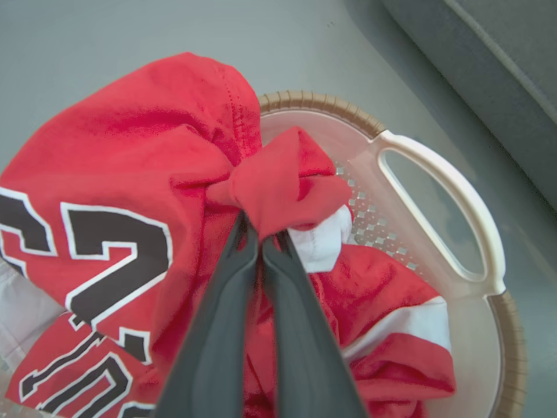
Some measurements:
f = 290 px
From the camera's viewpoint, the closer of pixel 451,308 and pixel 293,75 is pixel 451,308.
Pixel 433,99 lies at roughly 0.421 metres from the camera.
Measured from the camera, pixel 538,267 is 0.385 metres away.
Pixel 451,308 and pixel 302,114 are 0.163 metres apart.
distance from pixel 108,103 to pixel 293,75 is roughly 0.292 metres
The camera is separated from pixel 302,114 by 0.195 metres.
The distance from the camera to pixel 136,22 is 0.342 metres.
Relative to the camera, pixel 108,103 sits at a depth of 0.132 metres.
